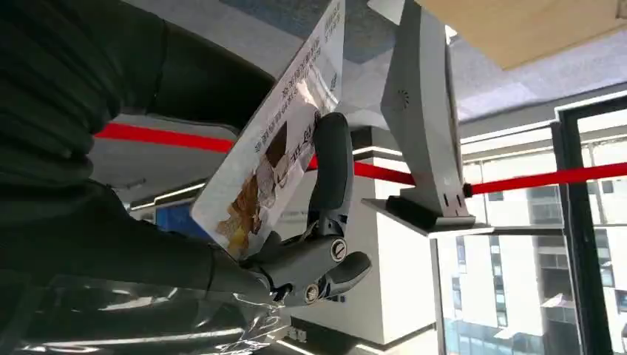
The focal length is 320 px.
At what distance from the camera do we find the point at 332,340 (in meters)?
3.514

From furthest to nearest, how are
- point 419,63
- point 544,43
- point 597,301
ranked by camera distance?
point 597,301 > point 419,63 > point 544,43

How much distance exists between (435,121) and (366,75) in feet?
3.298

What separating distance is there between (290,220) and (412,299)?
68.13 inches

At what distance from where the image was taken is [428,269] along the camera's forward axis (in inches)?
146.44

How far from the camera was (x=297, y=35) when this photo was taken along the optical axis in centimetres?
164.2

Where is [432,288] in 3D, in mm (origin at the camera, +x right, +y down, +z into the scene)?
(1376, 1262, 3712)

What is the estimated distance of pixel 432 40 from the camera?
1323mm

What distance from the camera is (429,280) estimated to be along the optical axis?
3.703 m

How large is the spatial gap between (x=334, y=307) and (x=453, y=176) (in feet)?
8.821

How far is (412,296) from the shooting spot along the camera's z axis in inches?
135.30

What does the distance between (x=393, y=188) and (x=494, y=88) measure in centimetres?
138.6

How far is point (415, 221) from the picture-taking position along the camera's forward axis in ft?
3.610

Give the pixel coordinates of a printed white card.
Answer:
(275, 136)

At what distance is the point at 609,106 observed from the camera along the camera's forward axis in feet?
8.873

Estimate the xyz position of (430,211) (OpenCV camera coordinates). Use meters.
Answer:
(0.420, 0.116, 1.151)

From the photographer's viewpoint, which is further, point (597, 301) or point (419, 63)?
point (597, 301)

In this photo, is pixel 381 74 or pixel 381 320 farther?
pixel 381 320
